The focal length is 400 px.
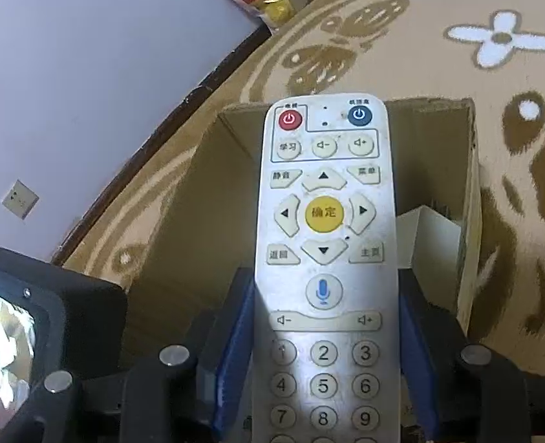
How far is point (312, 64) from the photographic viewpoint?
0.41 m

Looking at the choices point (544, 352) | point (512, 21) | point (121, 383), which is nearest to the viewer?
point (121, 383)

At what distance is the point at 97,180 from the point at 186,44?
1.614 ft

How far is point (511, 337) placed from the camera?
0.19 metres

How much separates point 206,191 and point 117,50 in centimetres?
99.6

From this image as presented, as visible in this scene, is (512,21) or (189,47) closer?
(512,21)

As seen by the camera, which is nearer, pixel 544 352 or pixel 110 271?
pixel 544 352

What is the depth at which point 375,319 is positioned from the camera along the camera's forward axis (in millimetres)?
105

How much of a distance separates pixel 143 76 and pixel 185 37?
17.8 cm

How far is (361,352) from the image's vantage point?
0.10 metres

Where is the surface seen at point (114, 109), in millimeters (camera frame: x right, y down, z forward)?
(-471, -312, 1073)

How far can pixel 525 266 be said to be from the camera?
0.20 metres

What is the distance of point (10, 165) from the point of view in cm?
93.1

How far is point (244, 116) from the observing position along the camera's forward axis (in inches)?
8.50

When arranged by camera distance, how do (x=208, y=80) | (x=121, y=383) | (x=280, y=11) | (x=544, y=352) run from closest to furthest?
(x=121, y=383) < (x=544, y=352) < (x=280, y=11) < (x=208, y=80)

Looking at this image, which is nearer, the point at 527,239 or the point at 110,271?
the point at 527,239

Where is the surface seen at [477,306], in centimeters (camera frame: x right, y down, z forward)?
(11.7, 5.2, 20.7)

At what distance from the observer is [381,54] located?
1.150ft

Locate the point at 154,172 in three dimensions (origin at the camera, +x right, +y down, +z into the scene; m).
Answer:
(-0.136, -0.053, 0.442)

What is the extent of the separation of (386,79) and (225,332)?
300mm

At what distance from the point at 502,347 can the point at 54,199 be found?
1.17 metres

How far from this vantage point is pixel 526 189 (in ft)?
0.72
